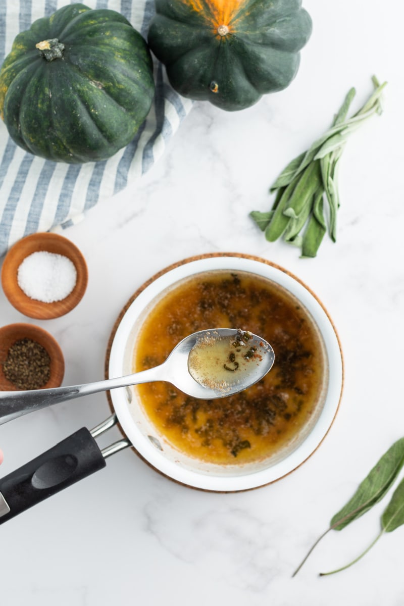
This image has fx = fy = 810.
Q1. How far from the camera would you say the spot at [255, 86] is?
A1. Maybe 0.570 m.

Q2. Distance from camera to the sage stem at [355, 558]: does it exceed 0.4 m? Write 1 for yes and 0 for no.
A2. 1

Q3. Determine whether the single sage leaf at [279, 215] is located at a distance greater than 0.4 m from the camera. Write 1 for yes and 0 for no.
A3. 1

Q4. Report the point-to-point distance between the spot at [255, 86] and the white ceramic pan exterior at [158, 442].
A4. I'd say 0.270 m.

